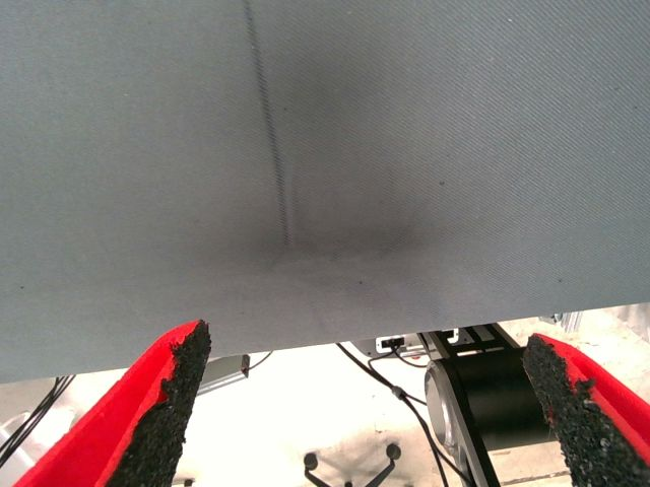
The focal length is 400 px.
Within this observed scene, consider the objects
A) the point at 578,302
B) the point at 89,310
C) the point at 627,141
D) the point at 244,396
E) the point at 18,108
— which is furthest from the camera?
the point at 244,396

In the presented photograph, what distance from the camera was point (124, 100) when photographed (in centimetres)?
14.5

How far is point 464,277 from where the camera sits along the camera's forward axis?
0.205 metres

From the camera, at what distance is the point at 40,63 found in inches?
5.38

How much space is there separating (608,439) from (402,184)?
0.123 m

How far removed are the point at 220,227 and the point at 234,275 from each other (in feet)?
0.087

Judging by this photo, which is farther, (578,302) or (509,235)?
(578,302)

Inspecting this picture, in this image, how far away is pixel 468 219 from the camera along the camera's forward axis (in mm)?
187

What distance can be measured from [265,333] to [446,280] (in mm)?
99

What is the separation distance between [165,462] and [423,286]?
0.155m

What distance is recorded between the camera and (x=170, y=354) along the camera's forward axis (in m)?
0.079

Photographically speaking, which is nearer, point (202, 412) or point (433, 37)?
point (433, 37)

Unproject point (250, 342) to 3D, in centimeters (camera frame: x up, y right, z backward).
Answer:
(-5.1, -4.4, -21.4)

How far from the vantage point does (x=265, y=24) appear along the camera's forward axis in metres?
0.136

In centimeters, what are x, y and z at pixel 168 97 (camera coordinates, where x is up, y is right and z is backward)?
(5.6, -6.1, -14.6)

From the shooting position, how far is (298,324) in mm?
210

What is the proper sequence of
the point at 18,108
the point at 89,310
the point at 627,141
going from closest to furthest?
the point at 18,108 → the point at 627,141 → the point at 89,310

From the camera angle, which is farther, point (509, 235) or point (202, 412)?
point (202, 412)

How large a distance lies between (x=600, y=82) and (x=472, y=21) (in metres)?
0.062

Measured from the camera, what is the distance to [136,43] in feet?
0.445

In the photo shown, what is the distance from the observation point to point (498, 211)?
18.6 centimetres

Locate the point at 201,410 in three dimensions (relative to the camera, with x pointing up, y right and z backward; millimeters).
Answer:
(-626, -500, -1507)

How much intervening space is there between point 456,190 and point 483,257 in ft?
0.140
